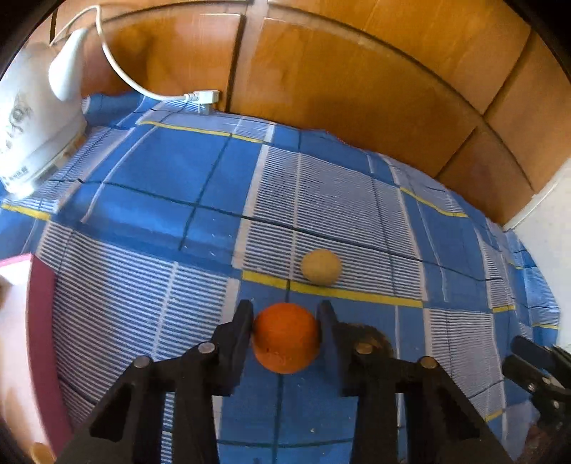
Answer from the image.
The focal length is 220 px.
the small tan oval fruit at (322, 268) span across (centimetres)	3
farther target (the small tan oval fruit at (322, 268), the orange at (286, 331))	small tan oval fruit
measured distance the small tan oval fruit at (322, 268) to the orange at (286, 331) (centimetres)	6
